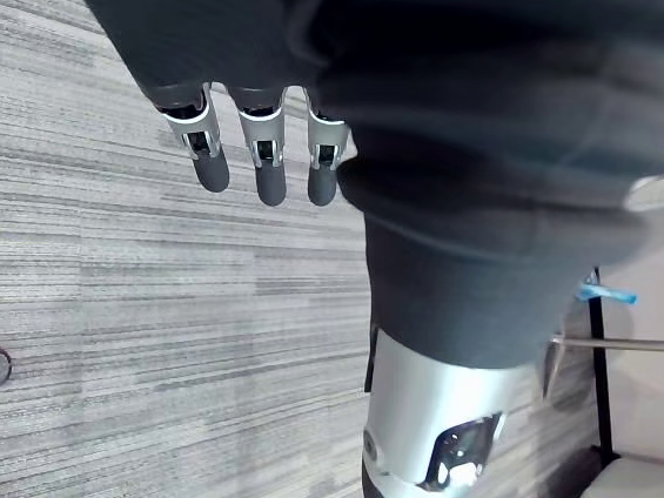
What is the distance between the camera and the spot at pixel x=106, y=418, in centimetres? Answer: 54.5
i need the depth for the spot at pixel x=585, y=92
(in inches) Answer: 1.9
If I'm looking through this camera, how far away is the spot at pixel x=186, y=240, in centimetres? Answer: 63.9
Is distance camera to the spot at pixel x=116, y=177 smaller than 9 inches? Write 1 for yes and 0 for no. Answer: 0
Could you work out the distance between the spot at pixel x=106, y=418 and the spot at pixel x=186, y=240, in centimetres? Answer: 29.9
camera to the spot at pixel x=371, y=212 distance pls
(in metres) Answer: 0.068
